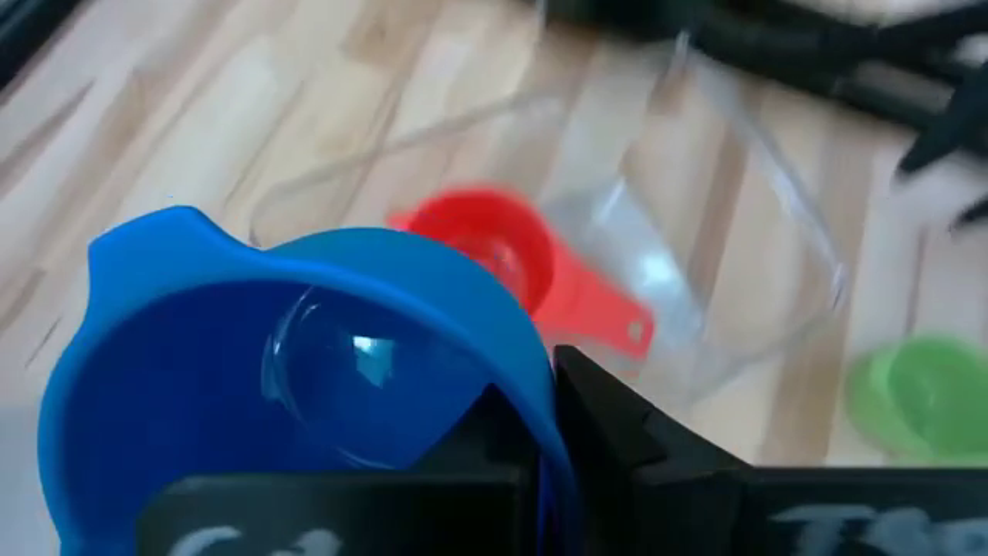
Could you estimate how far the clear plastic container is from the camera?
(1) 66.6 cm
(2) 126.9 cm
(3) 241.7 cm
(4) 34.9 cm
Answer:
(4)
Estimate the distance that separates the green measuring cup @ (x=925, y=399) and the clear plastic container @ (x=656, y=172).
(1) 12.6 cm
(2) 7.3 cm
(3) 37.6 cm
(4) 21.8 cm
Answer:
(4)
